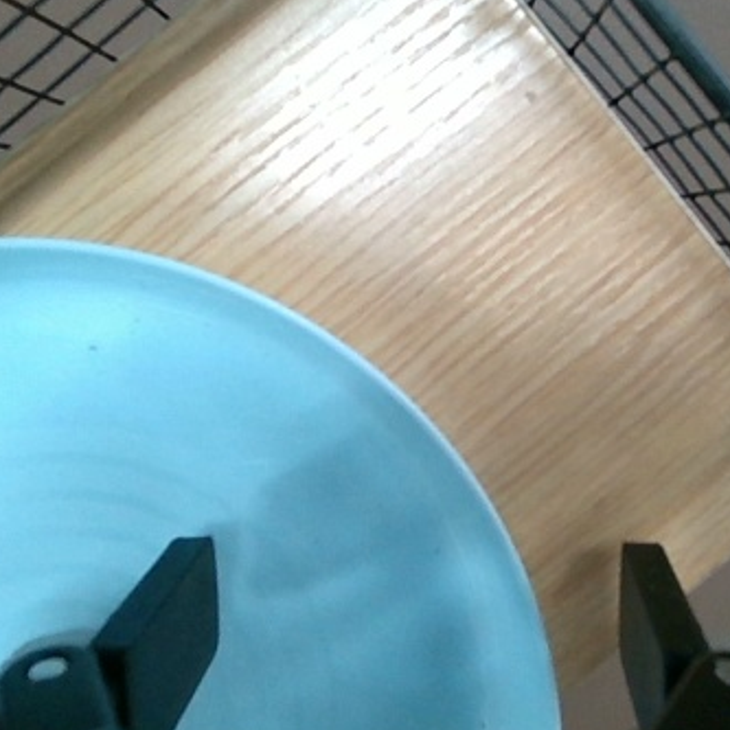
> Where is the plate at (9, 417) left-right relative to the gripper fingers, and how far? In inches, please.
3.0 in left, approximately.
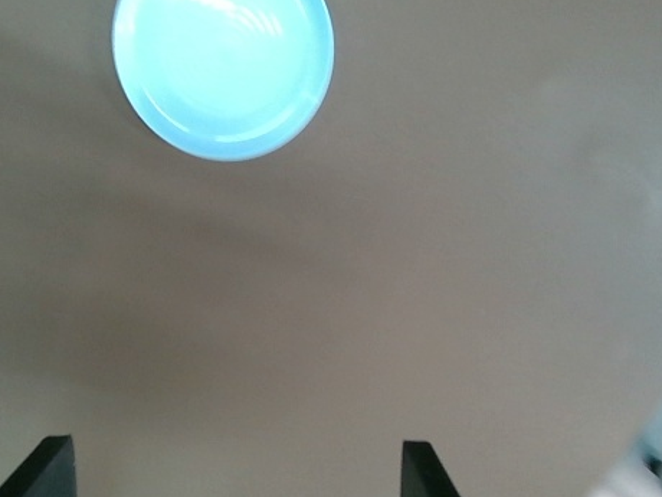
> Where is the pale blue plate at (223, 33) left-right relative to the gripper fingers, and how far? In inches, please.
1.3 in left, approximately.
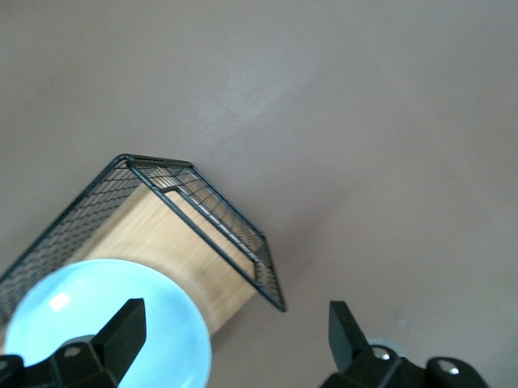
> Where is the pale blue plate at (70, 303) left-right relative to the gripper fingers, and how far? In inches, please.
6.7 in left, approximately.
